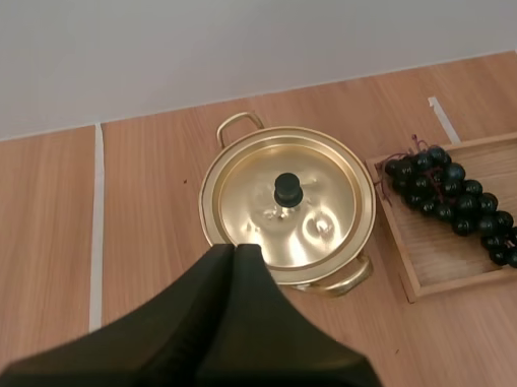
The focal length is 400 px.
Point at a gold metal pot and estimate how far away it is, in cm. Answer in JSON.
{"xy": [287, 190], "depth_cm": 35.5}
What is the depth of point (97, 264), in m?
0.425
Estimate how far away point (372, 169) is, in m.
0.453
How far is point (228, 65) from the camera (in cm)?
49.1
